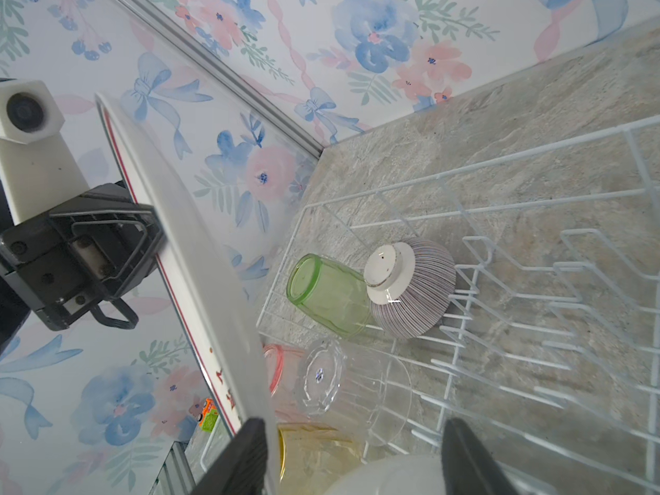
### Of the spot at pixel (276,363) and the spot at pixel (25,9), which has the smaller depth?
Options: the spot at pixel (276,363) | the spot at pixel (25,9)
the spot at pixel (276,363)

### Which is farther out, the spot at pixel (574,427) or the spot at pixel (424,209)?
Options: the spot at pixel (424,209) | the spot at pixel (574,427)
the spot at pixel (424,209)

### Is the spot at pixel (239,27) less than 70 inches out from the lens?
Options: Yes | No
Yes

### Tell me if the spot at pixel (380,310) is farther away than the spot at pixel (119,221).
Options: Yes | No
Yes

